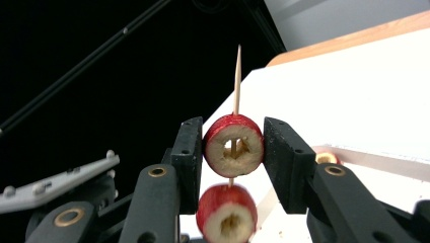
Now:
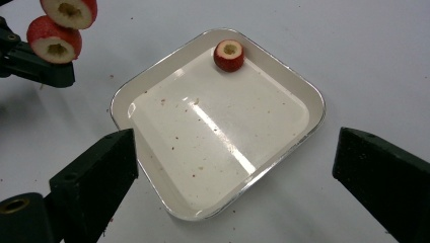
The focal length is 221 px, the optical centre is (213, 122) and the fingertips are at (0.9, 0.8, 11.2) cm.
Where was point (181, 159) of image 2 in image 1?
out of view
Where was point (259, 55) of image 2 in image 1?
[356, 156]
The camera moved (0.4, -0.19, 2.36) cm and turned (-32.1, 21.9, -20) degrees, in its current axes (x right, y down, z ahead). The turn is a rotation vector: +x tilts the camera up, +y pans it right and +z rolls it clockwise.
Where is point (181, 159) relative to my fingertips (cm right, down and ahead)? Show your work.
Match in image 1: out of view, so can't triangulate
Depth by eye ≈ 18.4 cm
Right of the camera = (x - centre x) · depth / focal length = (181 - 213) · 18.4 / 221 = -2.7 cm
Down from the camera = (y - centre y) · depth / focal length = (159 - 122) · 18.4 / 221 = 3.1 cm
Offset = (right, down, depth) - fingertips = (-2.7, 3.1, 18.4) - (0.9, 0.8, 11.2) = (-3.6, 2.3, 7.2) cm
Between the fingers? no
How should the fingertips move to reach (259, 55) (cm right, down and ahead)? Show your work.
Match in image 1: (356, 156)
Lens distortion: small
With the camera's turn undone = (356, 156) rotated by (32.1, -21.9, 20) degrees = (261, 61)
Shift in y = 61 - 55 = 6 px, too small to triangulate
Depth by eye ≈ 21.2 cm
Right of the camera = (x - centre x) · depth / focal length = (259 - 213) · 21.2 / 221 = 4.4 cm
Down from the camera = (y - centre y) · depth / focal length = (55 - 122) · 21.2 / 221 = -6.4 cm
Offset = (right, down, depth) - fingertips = (4.4, -6.4, 21.2) - (0.9, 0.8, 11.2) = (3.5, -7.2, 10.0) cm
Between the fingers? no
